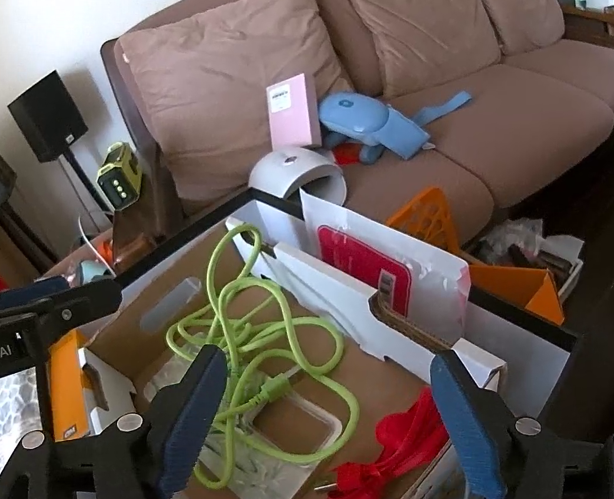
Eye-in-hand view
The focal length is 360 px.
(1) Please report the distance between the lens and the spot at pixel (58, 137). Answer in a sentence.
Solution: The z-distance from the camera to the spot at pixel (58, 137) is 793 millimetres.
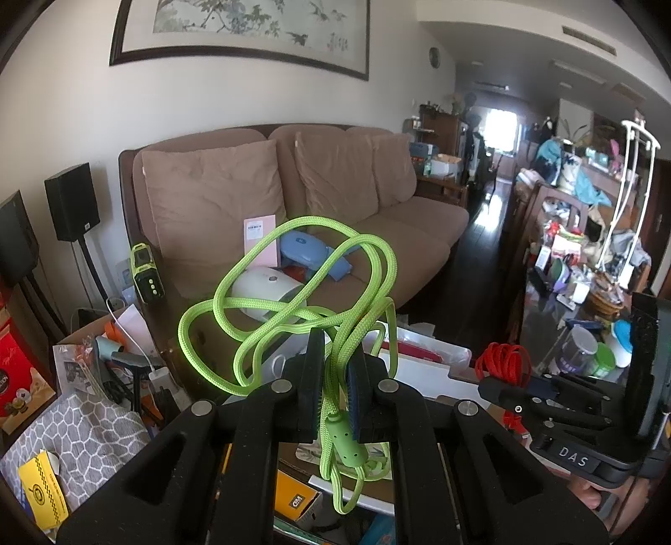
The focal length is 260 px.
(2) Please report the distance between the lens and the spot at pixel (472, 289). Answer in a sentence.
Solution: The z-distance from the camera to the spot at pixel (472, 289) is 1672 millimetres.
